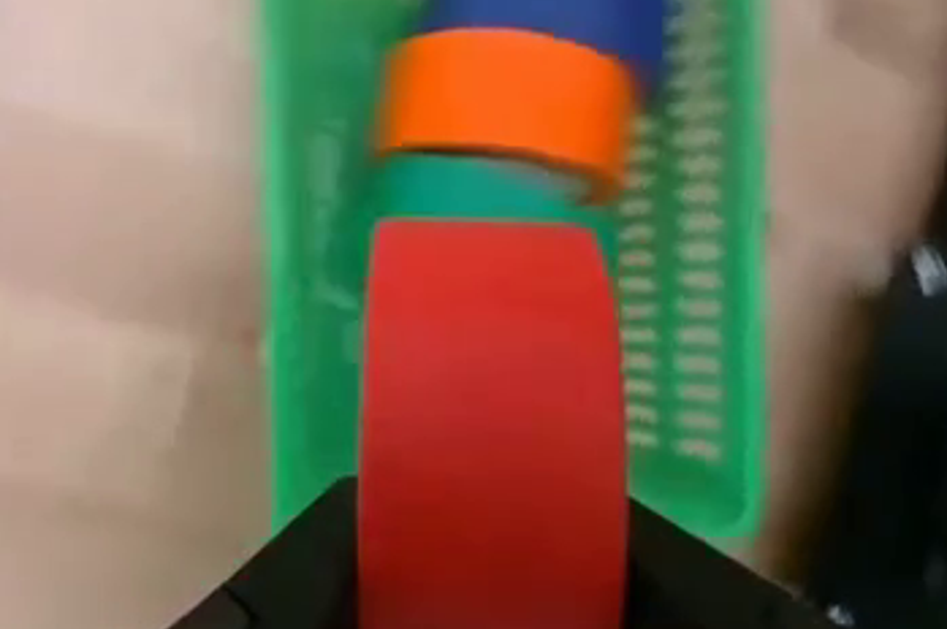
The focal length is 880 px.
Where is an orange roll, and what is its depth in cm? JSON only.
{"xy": [495, 90], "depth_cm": 18.3}
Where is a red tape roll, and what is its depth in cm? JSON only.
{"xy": [495, 508], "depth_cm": 8.0}
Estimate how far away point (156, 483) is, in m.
0.229
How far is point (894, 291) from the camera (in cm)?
25.1
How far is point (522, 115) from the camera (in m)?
0.183
